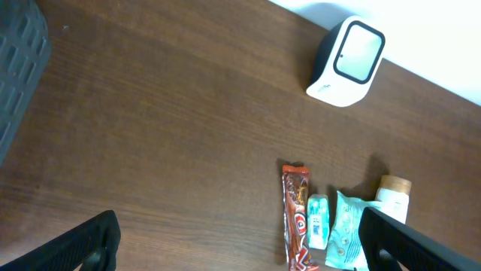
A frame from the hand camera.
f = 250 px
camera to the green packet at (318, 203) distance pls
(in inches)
15.3 inches
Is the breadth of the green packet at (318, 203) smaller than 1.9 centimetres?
no
